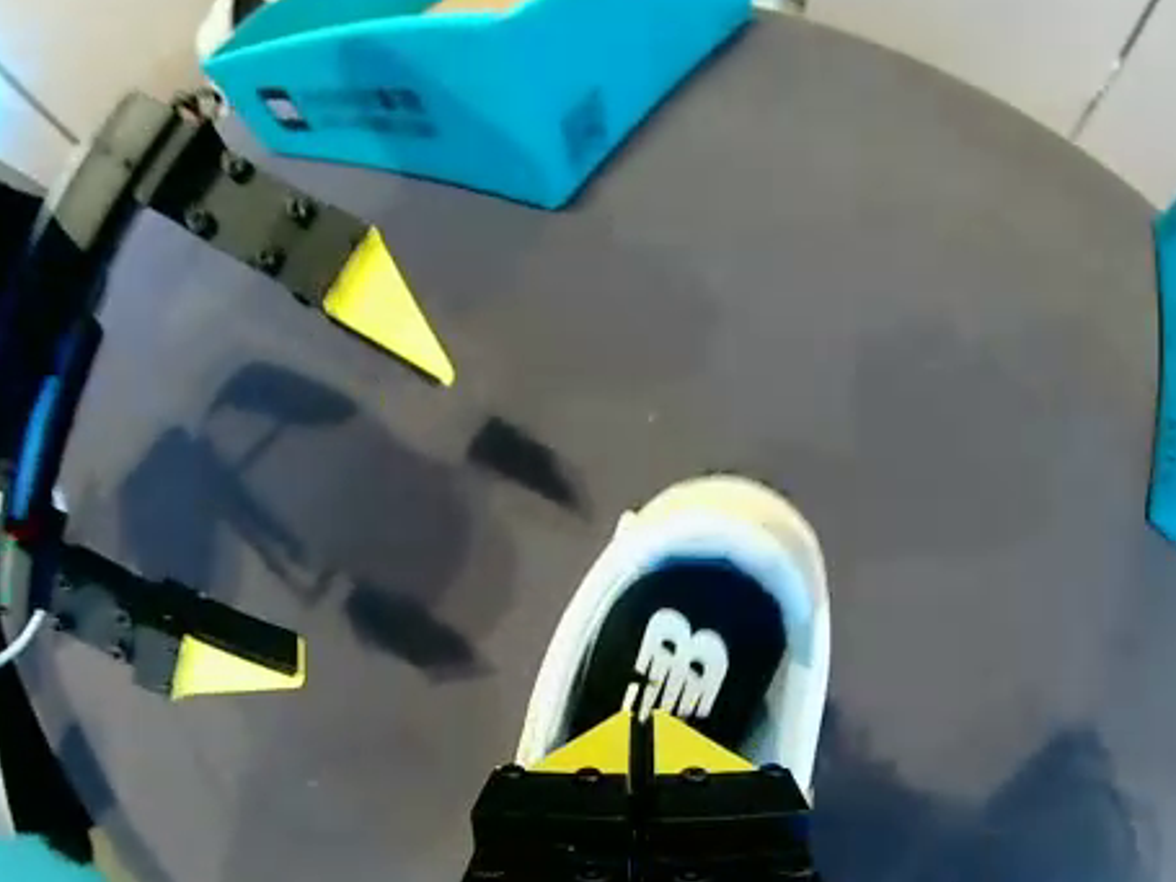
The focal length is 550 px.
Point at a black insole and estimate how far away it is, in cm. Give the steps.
Pixel: (714, 596)
Edges: (592, 647), (783, 657)
Size in pixels = √((783 - 592)² + (657 - 647)²) = 191 px
Real size ≈ 5.8 cm
Depth = focal length × real size / size in pixels = 550 × 5.8 / 191 = 16.7 cm
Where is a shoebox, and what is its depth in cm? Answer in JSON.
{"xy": [494, 99], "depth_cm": 20.8}
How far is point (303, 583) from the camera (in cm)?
26.0
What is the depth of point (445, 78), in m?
0.200
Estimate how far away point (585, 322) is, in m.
0.273
